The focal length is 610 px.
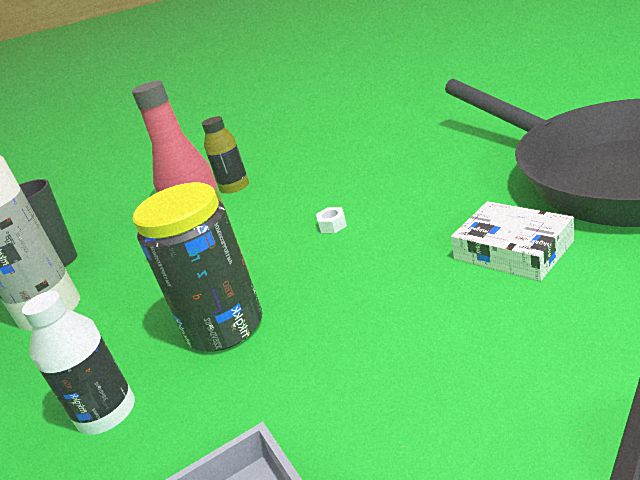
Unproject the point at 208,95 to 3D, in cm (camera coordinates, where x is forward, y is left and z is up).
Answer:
(137.1, 25.2, 32.6)

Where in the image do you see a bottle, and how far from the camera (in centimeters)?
(77, 365), 49.4 centimeters

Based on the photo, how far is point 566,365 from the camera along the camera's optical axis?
469 mm

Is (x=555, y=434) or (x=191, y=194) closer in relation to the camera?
(x=555, y=434)

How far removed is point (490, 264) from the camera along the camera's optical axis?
589 millimetres

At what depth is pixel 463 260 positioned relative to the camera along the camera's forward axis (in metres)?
0.611

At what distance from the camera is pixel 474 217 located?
62.3cm

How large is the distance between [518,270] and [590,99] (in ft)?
1.394

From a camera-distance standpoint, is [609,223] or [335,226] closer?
[609,223]

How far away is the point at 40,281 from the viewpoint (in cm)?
67.8

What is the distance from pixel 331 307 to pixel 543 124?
0.356 m

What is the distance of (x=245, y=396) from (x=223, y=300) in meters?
0.089

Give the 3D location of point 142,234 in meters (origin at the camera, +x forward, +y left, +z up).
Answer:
(0.528, 0.154, 0.005)

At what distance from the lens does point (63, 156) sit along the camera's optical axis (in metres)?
1.244

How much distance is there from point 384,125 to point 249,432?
632mm

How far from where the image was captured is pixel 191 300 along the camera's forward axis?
548 millimetres

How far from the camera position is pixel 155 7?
2943 mm

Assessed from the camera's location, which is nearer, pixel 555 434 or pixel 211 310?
pixel 555 434
